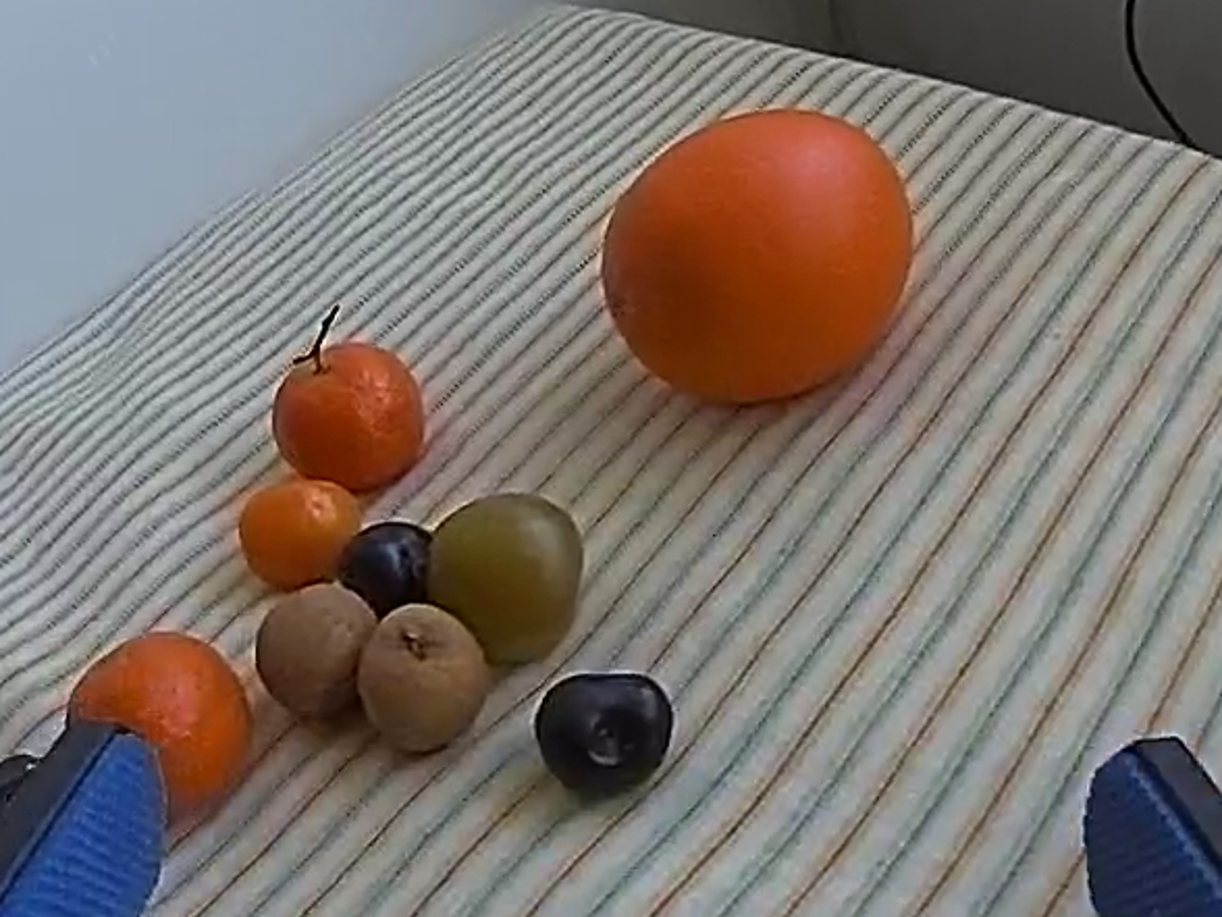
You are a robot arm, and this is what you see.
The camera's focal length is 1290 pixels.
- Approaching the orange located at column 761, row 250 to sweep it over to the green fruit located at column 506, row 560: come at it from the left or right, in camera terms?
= right
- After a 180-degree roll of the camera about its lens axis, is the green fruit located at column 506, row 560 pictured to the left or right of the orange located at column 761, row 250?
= right
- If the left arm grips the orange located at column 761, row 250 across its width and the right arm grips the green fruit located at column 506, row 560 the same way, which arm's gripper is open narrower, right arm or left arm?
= right arm
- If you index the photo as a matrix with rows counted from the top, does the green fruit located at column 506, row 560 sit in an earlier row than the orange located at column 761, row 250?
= no
